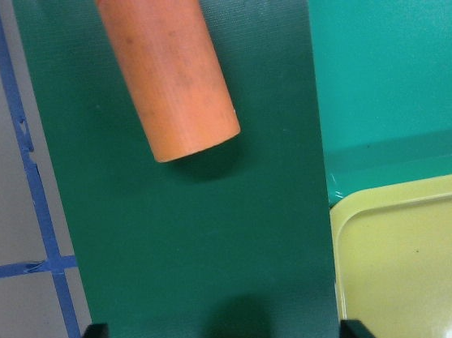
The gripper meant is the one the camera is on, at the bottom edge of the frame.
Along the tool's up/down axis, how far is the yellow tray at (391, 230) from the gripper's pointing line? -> 15 mm up.
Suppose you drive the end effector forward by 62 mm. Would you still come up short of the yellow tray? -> Yes.
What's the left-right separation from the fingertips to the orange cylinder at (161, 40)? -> 26 mm to the left.
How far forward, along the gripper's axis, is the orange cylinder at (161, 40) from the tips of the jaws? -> 13 mm.
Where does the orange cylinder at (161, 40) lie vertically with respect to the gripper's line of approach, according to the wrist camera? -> 122 mm up.
